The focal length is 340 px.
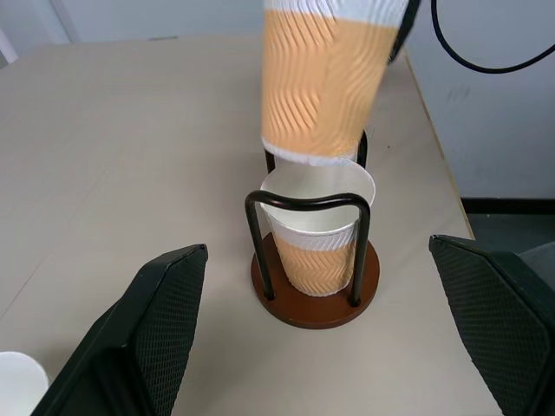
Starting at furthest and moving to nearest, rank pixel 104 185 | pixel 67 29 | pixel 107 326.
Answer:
1. pixel 67 29
2. pixel 104 185
3. pixel 107 326

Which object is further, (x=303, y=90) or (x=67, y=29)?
(x=67, y=29)

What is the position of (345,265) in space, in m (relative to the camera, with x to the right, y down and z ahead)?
(0.045, 0.038, 0.232)

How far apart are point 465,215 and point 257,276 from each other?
0.20 m

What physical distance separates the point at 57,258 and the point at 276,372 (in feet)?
0.73

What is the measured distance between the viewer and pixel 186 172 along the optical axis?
374 millimetres

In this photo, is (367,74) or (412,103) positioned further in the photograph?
(412,103)

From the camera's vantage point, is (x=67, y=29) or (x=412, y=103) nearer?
(x=412, y=103)

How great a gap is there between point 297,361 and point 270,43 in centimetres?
20.0

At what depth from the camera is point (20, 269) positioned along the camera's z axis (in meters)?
0.30

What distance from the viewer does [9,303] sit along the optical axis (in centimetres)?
27.8

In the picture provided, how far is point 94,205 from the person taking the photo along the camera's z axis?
35.1 centimetres

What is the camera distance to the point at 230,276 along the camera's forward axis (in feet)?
0.92

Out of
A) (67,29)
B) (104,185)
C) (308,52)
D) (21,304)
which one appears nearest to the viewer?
(308,52)

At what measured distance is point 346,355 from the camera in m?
0.24

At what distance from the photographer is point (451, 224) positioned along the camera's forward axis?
30.1 centimetres

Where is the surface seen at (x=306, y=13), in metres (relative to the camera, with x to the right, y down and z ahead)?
(0.011, -0.079, 0.135)

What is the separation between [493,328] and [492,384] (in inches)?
0.51

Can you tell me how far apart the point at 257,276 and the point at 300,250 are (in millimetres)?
73

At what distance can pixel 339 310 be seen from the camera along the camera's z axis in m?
0.25

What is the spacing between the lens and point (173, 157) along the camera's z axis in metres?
0.40

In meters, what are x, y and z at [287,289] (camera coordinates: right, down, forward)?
(0.007, 0.061, 0.265)

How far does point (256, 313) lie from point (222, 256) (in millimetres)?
59
